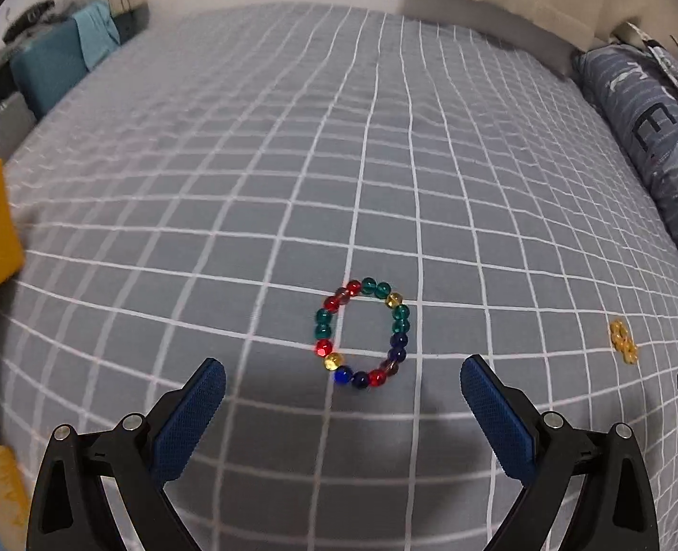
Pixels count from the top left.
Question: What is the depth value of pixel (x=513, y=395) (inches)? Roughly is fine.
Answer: 3 in.

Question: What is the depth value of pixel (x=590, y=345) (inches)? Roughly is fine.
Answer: 7 in.

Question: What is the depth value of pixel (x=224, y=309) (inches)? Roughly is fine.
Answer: 7 in.

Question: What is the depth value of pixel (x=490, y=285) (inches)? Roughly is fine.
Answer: 8 in.

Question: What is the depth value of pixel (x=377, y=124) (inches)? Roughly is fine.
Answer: 12 in.

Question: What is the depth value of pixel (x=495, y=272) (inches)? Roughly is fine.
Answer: 8 in.

